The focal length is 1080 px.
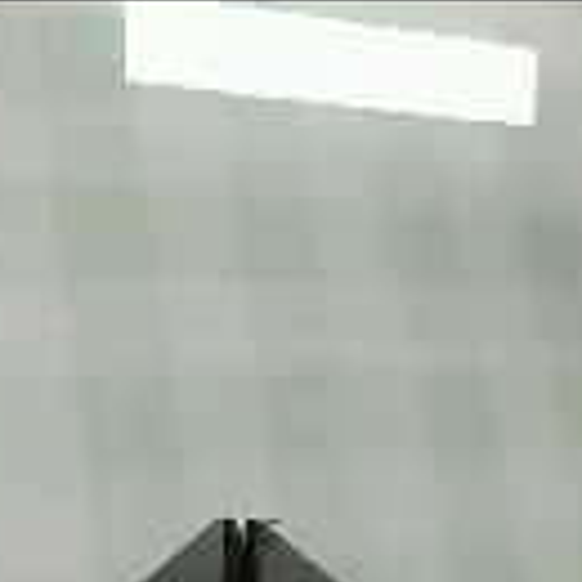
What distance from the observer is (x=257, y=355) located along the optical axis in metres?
0.442

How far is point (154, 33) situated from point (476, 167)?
0.546ft

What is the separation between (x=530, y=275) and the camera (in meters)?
0.520

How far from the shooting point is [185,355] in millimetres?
428

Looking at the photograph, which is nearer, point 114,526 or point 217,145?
point 114,526

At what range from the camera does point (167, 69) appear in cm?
47.0

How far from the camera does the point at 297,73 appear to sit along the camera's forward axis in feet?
1.643

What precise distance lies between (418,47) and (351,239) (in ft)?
0.382

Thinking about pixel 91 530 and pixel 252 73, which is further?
pixel 252 73

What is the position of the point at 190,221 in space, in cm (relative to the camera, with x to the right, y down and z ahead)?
(-4.2, -2.9, 45.0)

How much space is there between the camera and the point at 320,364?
1.488 feet

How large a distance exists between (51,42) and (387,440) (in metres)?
0.216

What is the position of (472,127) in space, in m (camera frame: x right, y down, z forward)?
(0.088, -0.079, 0.537)

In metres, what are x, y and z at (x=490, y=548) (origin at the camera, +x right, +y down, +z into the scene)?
(0.086, 0.111, 0.459)

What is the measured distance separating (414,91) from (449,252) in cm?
8.2

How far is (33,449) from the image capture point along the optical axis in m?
0.388

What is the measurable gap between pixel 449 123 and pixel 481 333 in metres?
0.107

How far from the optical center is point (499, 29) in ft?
1.859

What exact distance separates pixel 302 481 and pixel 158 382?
7.1 centimetres

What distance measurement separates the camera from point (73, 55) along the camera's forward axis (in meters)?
0.451

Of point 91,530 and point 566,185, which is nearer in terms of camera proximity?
point 91,530
